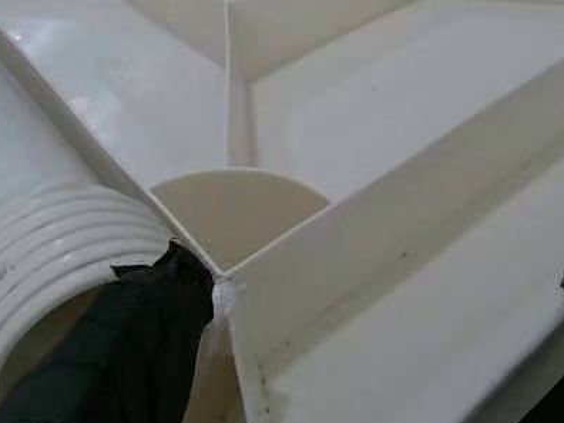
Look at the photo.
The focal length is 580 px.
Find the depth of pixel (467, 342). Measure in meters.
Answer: 0.112
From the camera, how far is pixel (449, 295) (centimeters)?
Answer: 12.2
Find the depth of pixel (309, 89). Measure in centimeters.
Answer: 19.8
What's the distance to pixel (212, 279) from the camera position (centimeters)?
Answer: 10.1
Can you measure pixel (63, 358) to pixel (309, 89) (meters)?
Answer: 0.145
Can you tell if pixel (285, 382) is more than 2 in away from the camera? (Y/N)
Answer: Y.
